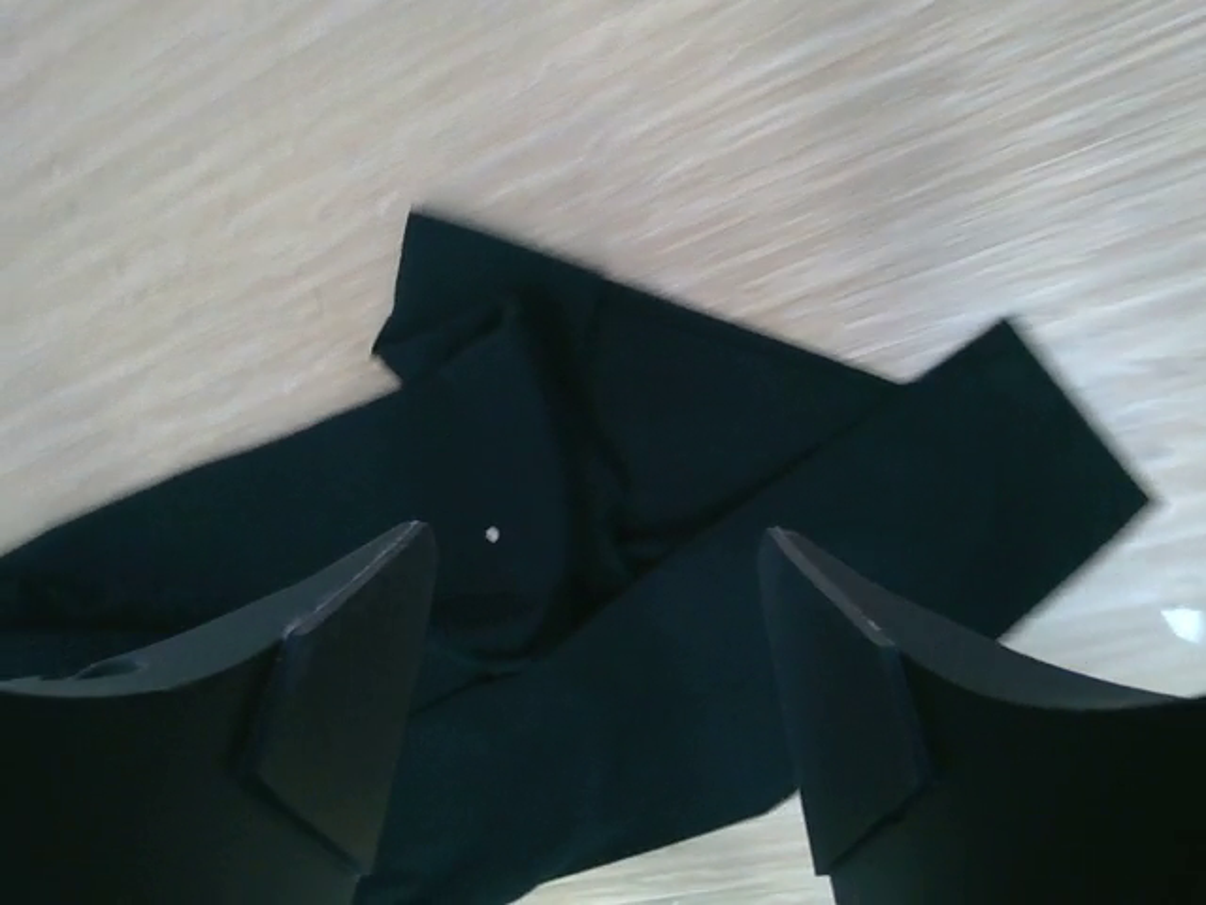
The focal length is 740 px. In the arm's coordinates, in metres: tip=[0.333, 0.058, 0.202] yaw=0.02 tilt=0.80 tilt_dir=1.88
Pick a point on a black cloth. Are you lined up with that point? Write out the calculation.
Black cloth: pixel (630, 434)
Going straight down, the gripper lands at: (718, 445)
Error right in the image ≈ -0.040 m
Error up in the image ≈ 0.004 m
Image right, in the arm's axes = (cos(yaw), sin(yaw)) = (cos(0.02), sin(0.02)) = (1.000, 0.020)
Image up, in the arm's axes = (-sin(yaw), cos(yaw)) = (-0.020, 1.000)
Move = error right · image right + error up · image up = -0.040 · (1.000, 0.020) + 0.004 · (-0.020, 1.000) = (-0.040, 0.003) m
New position = tip + move = (0.333, 0.058) + (-0.040, 0.003) = (0.293, 0.061) m
Length of the move = √((-0.040)² + 0.003²) = 0.040 m
Lined up (within 0.02 m)? 0.040 ≥ 0.02, so no
